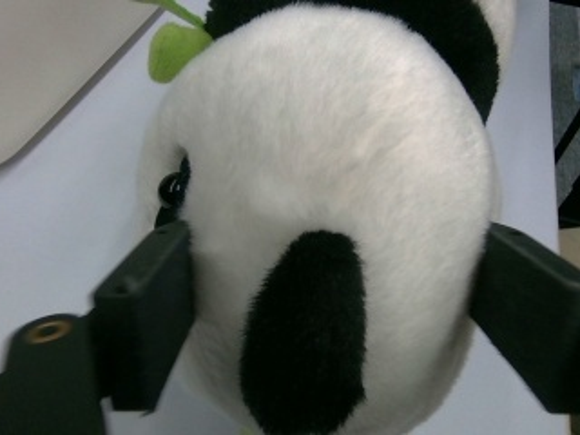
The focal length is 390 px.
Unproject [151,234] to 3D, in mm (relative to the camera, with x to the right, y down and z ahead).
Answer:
(-30, 4, 87)

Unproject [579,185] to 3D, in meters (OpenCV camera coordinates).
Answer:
(0.356, -0.039, 0.473)

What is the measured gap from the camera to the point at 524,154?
0.253 meters

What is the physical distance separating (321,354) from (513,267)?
0.140 ft

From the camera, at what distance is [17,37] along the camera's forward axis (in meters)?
0.199

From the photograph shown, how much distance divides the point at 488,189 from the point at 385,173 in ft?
0.092

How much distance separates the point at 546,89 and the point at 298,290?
29.9 centimetres

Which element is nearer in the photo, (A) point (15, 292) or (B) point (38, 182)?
(A) point (15, 292)

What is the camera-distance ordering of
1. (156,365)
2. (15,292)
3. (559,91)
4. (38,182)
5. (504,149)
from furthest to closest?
(559,91), (504,149), (38,182), (15,292), (156,365)

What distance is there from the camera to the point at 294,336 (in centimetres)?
7.2

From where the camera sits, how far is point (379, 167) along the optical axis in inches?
2.99

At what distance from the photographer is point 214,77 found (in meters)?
0.088

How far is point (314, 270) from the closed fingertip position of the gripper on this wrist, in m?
0.041

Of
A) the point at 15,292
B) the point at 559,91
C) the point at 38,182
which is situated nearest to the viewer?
the point at 15,292

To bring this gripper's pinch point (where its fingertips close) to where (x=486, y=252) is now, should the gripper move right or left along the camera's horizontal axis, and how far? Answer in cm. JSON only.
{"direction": "right", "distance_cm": 3.2}

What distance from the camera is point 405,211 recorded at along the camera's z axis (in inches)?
3.00

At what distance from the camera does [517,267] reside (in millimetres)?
77

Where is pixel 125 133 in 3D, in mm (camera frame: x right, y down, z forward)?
(-102, -52, 245)

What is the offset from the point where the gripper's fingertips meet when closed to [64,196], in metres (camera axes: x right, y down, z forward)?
(-0.138, -0.019, 0.109)

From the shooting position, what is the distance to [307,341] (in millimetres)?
72

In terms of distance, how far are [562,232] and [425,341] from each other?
359mm

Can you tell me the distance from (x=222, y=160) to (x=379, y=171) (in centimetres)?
3.4

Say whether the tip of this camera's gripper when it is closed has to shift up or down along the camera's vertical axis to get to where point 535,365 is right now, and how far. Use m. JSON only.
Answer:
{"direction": "down", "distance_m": 0.020}

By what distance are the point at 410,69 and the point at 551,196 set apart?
20.8 centimetres

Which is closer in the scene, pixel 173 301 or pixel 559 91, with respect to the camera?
pixel 173 301

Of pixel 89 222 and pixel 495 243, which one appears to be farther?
pixel 89 222

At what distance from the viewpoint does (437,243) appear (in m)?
0.079
